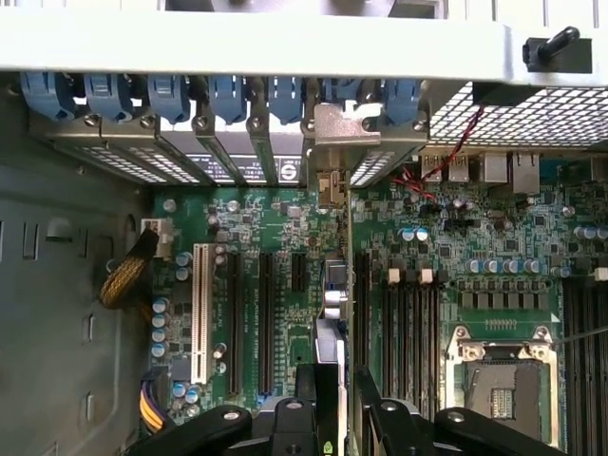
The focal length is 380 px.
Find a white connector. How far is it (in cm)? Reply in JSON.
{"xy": [200, 309], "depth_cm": 23.3}
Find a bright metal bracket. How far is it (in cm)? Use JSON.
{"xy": [366, 133], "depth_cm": 13.8}
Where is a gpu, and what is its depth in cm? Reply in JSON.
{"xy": [331, 344], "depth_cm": 12.9}
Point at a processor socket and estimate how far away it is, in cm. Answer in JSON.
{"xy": [503, 385], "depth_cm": 24.5}
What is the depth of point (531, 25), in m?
0.284
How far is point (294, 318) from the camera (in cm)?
24.5
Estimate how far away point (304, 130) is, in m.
0.141
